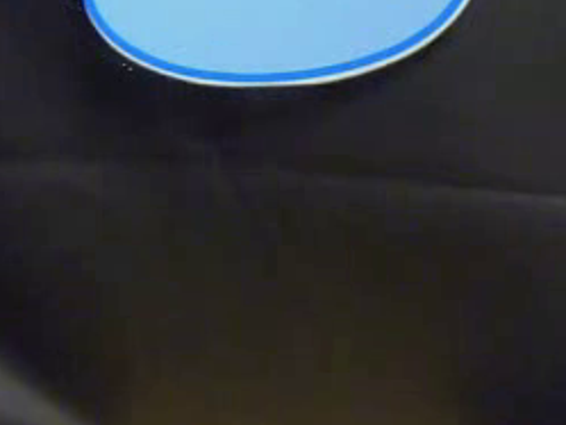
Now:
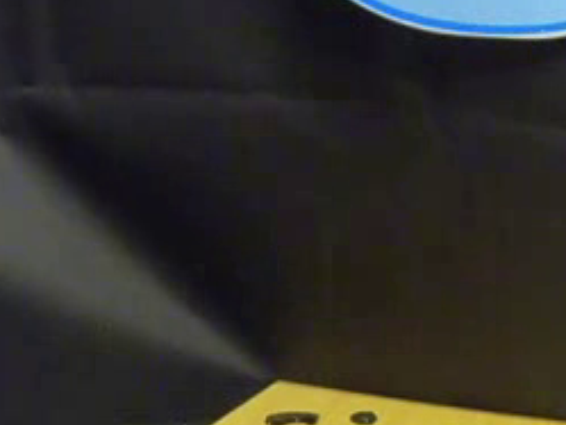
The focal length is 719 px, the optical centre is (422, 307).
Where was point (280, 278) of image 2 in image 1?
[93, 345]
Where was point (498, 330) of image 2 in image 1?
[314, 388]
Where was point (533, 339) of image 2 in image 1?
[350, 396]
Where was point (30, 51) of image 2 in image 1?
out of view
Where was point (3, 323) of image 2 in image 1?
out of view
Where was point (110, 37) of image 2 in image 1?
out of view
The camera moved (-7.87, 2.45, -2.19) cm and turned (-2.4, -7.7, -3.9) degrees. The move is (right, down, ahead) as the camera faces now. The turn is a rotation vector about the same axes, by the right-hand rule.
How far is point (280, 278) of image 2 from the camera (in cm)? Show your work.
In image 1: (93, 345)
Lens distortion: too large to triangulate
Depth ~ 63.0 cm
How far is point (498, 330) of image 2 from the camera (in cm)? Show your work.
In image 1: (314, 388)
Lens distortion: too large to triangulate
Depth ~ 61.1 cm
